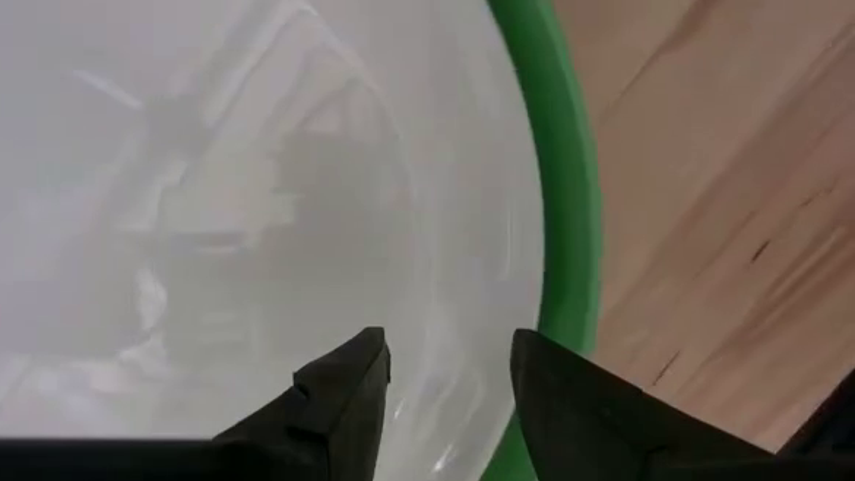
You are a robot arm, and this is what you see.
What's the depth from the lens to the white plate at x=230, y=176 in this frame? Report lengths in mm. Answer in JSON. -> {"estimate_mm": 131}
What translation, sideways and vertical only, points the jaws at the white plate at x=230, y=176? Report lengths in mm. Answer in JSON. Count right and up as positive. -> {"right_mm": -55, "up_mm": 35}
